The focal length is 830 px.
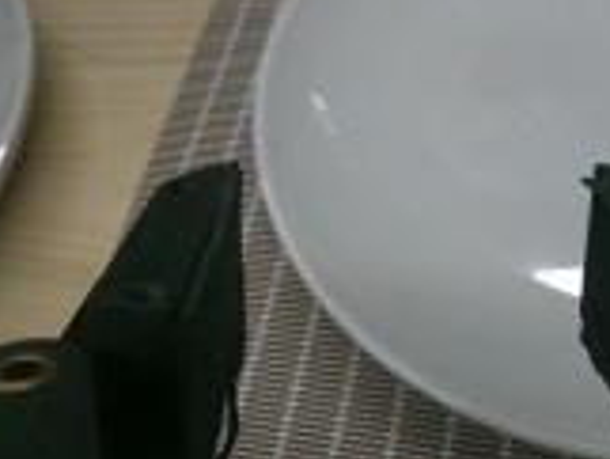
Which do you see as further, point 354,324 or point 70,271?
point 70,271

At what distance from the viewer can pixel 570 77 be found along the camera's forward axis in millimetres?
226

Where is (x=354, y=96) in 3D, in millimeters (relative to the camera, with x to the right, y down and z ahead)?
(15, -39, 239)

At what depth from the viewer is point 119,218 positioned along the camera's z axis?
0.24 meters

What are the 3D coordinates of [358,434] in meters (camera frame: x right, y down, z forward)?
(0.013, 0.047, 0.192)

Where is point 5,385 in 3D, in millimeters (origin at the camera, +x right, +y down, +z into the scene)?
(-24, 12, 68)

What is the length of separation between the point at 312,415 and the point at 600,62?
0.12m

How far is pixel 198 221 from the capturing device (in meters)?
0.09

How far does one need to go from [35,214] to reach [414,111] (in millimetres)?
117

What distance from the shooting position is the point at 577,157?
0.21m

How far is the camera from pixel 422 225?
0.21 m

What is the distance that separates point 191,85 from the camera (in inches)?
10.29

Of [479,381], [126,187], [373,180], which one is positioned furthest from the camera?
[126,187]

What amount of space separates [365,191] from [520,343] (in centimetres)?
6.0

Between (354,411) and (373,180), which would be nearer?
(354,411)

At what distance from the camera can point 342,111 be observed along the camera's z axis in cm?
23.5

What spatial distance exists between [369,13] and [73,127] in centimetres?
10.1

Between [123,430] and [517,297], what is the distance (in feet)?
0.46

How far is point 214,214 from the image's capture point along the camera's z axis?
86 mm

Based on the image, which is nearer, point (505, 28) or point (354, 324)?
point (354, 324)

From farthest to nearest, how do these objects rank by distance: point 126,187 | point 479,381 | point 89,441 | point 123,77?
point 123,77
point 126,187
point 479,381
point 89,441

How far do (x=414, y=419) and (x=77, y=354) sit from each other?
0.13 m

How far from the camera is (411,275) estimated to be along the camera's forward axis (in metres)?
0.21
